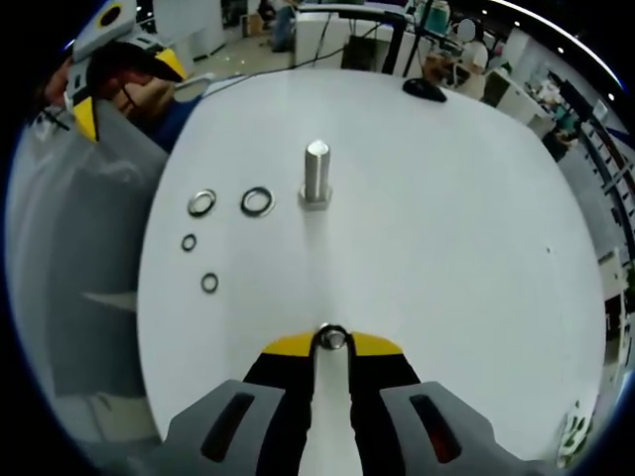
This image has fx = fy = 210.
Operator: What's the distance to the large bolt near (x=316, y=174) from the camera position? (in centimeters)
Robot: That's 16.2 centimeters.
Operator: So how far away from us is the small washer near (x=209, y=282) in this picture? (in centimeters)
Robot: Close to 16.4 centimeters.
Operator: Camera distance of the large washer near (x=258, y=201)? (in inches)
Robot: Approximately 7.9 inches.
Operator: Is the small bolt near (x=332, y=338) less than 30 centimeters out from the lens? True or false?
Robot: true
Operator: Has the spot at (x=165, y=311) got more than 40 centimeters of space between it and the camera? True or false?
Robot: false
